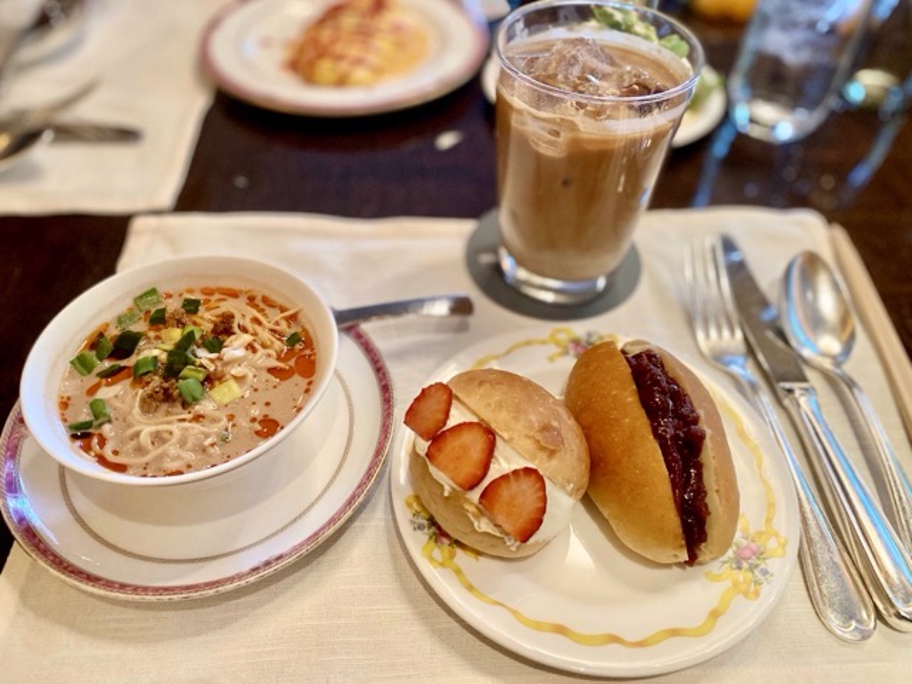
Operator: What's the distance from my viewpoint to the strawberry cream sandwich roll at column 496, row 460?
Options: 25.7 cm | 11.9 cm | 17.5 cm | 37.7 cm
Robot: 37.7 cm
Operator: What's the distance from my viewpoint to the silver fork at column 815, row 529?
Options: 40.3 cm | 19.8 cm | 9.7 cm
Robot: 40.3 cm
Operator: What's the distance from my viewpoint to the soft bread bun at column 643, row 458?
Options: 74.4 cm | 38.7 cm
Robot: 38.7 cm
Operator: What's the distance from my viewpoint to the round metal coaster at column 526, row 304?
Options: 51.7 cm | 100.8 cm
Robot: 51.7 cm
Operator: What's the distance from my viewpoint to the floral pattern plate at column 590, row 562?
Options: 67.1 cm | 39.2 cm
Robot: 39.2 cm
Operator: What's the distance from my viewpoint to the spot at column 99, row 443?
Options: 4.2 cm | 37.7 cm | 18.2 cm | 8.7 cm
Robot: 37.7 cm
